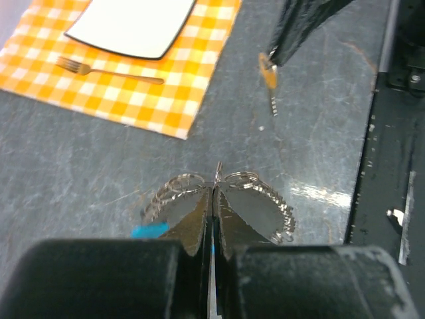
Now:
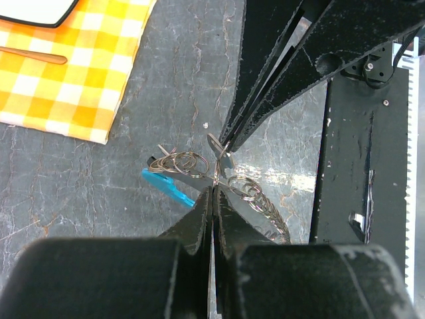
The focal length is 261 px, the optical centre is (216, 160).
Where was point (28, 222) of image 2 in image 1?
[132, 191]
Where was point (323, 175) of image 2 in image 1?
[363, 173]
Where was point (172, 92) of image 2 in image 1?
[236, 103]
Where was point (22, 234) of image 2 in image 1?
[127, 198]
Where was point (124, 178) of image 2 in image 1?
[197, 165]
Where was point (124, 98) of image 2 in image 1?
[200, 107]
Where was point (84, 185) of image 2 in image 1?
[168, 168]
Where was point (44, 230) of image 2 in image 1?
[140, 197]
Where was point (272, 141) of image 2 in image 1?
[316, 142]
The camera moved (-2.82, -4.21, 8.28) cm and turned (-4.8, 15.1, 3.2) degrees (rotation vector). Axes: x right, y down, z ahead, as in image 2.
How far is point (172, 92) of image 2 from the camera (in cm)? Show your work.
Same point in image 1: (236, 103)
Lens distortion: small
Without the rotation = (236, 103) rotated by (4.8, -15.1, -3.2) degrees = (162, 79)
Shift in y = 79 - 92 = -13 px
Pixels from centre = 79 - 160 = -81 px
Depth = (focal length × move down - pixels from centre × move ahead) / shift = (261 × (-4.21) - (-81) × 8.28) / (-13) = (-1098.81 - (-670.68)) / (-13) = -428.13 / (-13) = 32.9 cm
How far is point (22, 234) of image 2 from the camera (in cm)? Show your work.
Same point in image 1: (127, 198)
Lens distortion: small
Without the rotation = (127, 198) rotated by (4.8, -15.1, -3.2) degrees = (44, 187)
Shift in y = 187 - 234 = -47 px
Pixels from centre = 187 - 160 = 27 px
Depth = (focal length × move down - pixels from centre × move ahead) / shift = (261 × (-4.21) - 27 × 8.28) / (-47) = (-1098.81 - 223.56) / (-47) = -1322.37 / (-47) = 28.1 cm
